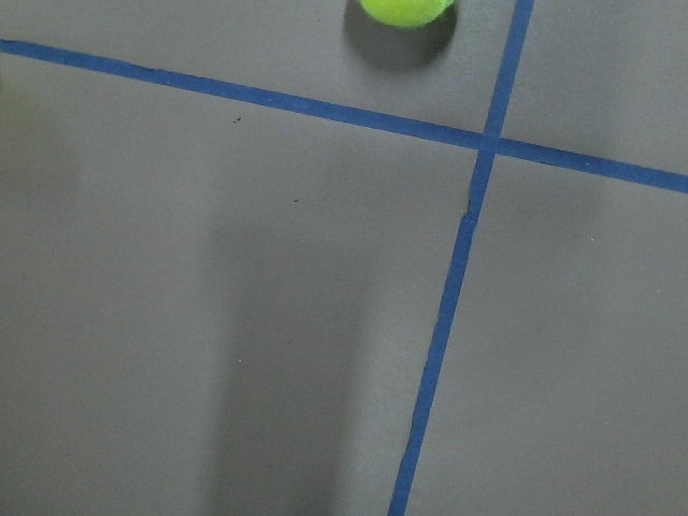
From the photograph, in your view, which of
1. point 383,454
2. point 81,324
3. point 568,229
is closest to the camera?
point 568,229

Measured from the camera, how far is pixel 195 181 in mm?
328

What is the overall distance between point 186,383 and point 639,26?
359mm

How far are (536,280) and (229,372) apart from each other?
20.7cm

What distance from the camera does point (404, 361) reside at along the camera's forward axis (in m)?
0.317

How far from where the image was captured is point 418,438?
1.044ft

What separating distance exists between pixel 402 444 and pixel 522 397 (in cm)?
8.2

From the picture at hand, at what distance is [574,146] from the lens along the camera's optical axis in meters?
0.298

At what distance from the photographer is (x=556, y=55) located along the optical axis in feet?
0.974

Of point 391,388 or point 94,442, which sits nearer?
point 391,388

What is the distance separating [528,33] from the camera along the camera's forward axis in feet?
0.978

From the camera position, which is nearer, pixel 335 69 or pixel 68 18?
pixel 335 69

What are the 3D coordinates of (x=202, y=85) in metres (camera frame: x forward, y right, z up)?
(0.324, -0.093, 0.112)

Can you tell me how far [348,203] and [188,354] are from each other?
14.8 cm

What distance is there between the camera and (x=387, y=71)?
0.309 metres

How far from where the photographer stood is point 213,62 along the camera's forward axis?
32.3 cm

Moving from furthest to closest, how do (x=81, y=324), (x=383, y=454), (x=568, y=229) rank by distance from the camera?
1. (x=81, y=324)
2. (x=383, y=454)
3. (x=568, y=229)

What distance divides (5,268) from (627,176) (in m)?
0.414

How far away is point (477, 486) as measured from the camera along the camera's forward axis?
1.035 feet

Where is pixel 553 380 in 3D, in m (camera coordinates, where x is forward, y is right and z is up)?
(0.306, 0.128, -0.076)

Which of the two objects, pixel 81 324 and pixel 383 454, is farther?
pixel 81 324

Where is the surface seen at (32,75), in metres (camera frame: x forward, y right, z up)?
(0.340, -0.214, 0.124)

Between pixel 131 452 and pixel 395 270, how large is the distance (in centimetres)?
22.2
